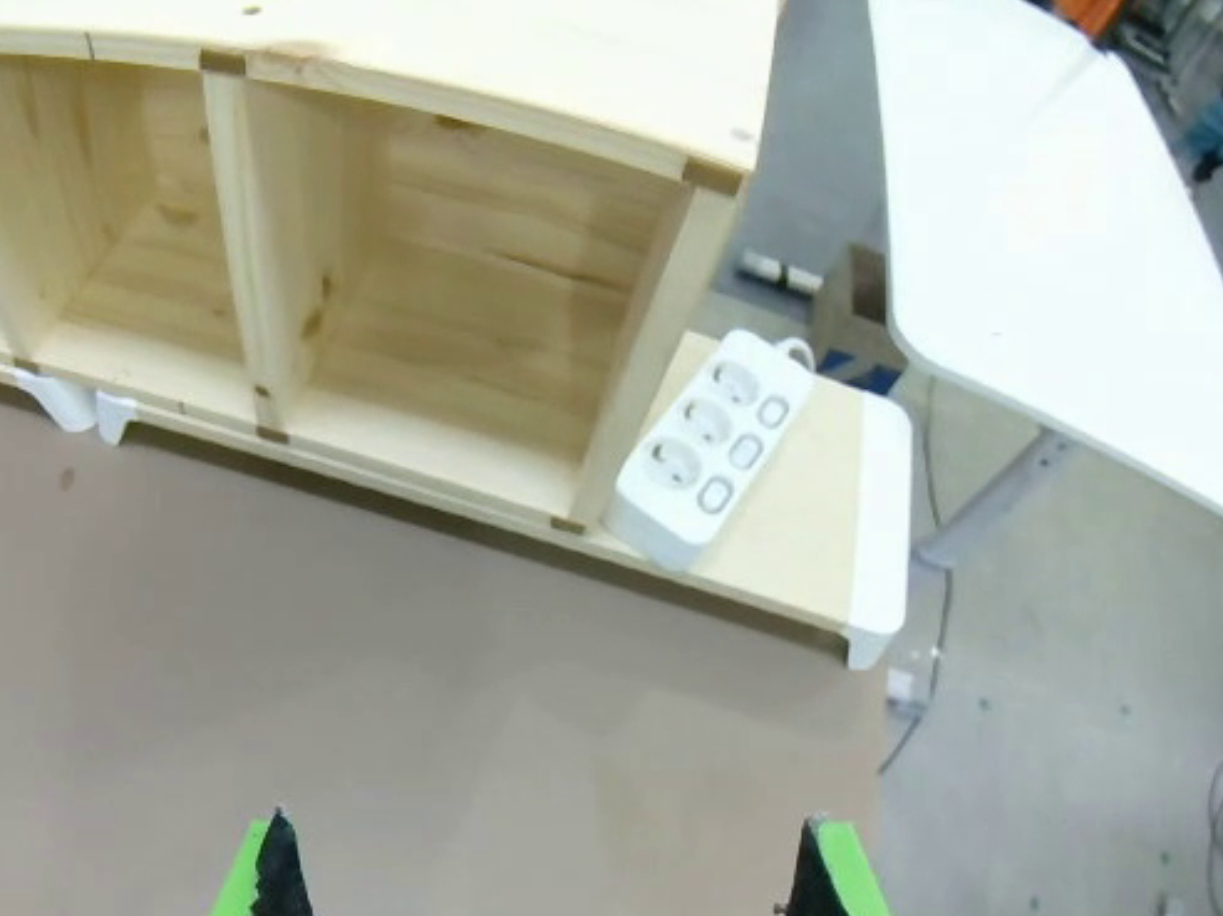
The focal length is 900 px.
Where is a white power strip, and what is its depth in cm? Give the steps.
Position in the image: (685, 482)
Opposite edges: (668, 409), (757, 472)
Size in the image = sqrt((757 - 668)^2 + (472 - 409)^2) = 109 px
True size: about 7.0 cm
Distance from the camera = focal length * true size / size in the image = 900 * 7.0 / 109 = 57.8 cm
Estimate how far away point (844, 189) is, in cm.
234.3
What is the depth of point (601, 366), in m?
0.58
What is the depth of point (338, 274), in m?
0.53
